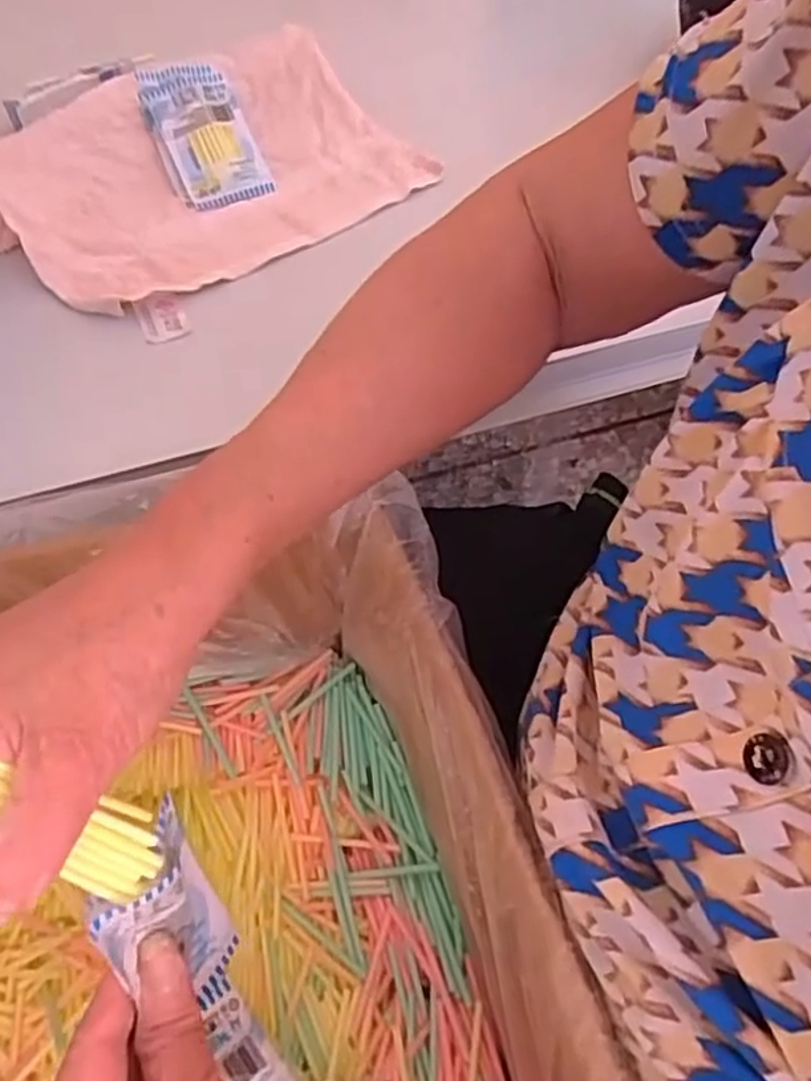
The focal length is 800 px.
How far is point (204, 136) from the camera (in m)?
0.614
